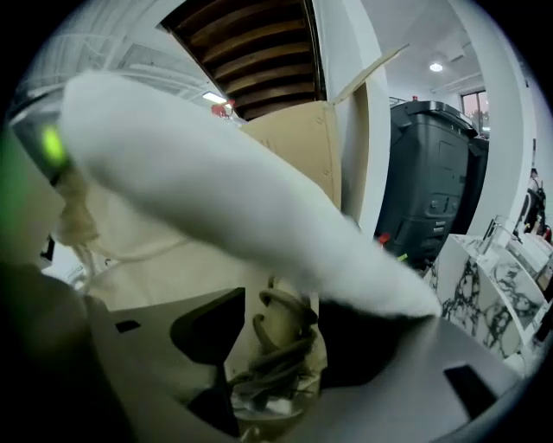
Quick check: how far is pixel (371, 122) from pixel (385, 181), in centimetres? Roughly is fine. Around 25 centimetres, point to point.
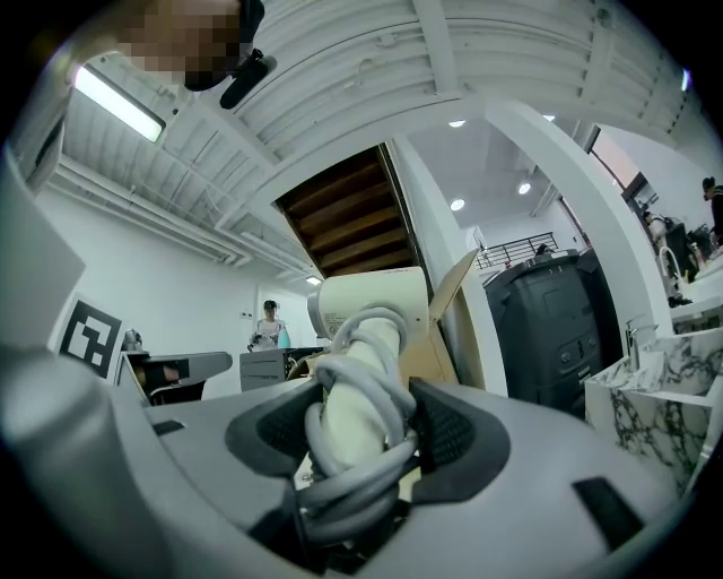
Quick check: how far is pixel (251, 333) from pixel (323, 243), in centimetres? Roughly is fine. Around 184 centimetres, point to point.
